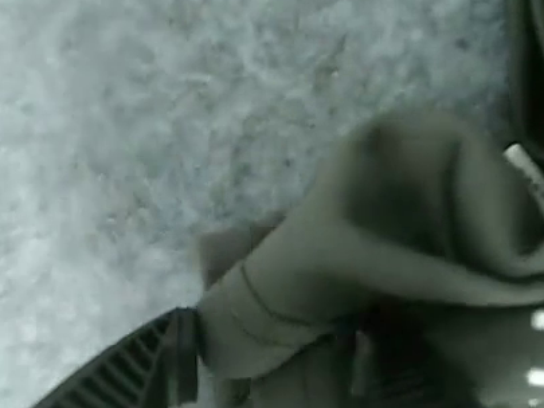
Judging by eye, pixel (239,20) is 13.4 cm from the camera.
The estimated depth of pixel (324,7) from the camera is 13.5 cm.
From where the picture was taken, pixel (480,125) is about 14.0 cm away.
The direct distance between pixel (69,218) and pixel (453,10) works out to 9.7 cm.
